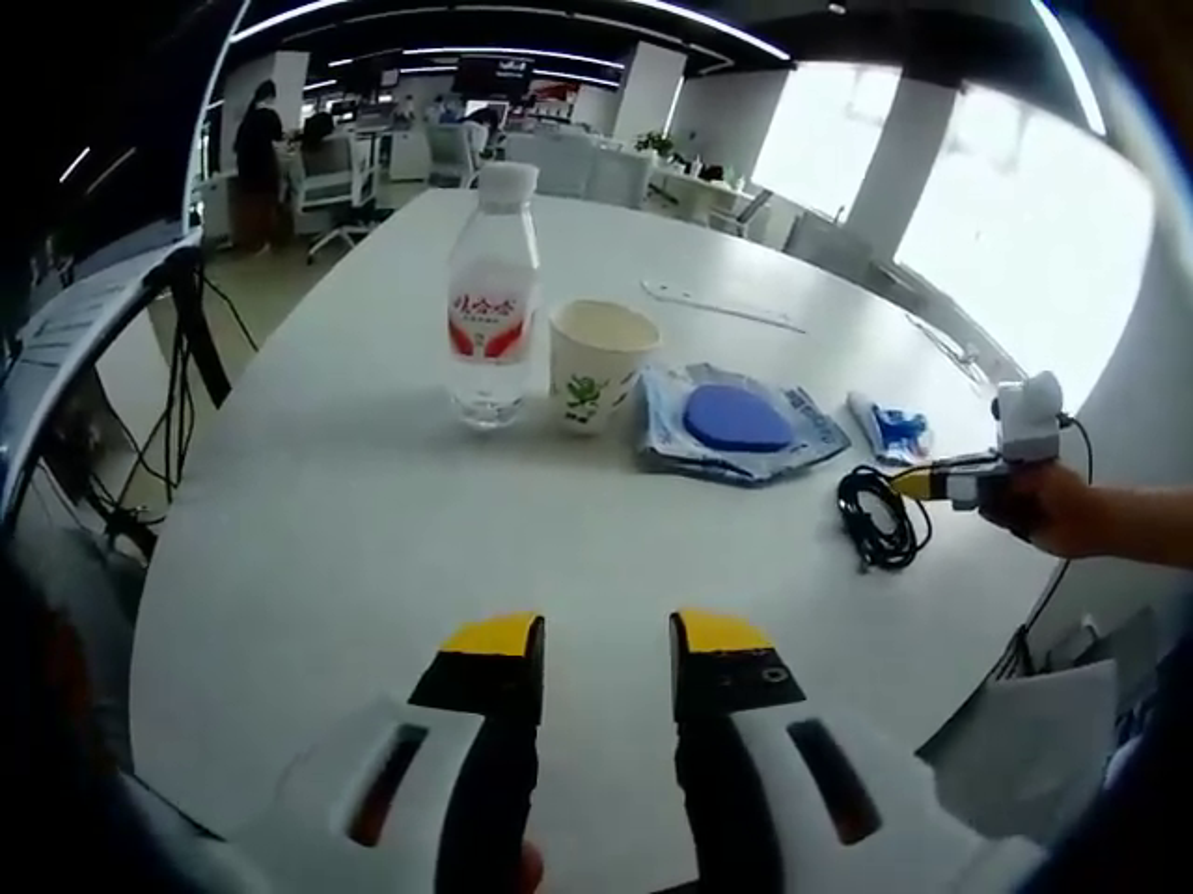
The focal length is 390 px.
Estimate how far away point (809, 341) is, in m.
0.56
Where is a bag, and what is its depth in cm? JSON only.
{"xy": [731, 421], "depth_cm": 32.4}
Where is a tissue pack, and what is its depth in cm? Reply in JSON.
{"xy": [891, 427], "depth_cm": 38.9}
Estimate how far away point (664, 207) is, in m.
4.41
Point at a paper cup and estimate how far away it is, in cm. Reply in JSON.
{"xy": [601, 365], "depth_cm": 24.4}
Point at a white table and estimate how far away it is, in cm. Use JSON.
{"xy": [336, 541], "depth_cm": 18.4}
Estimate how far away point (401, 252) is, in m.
0.47
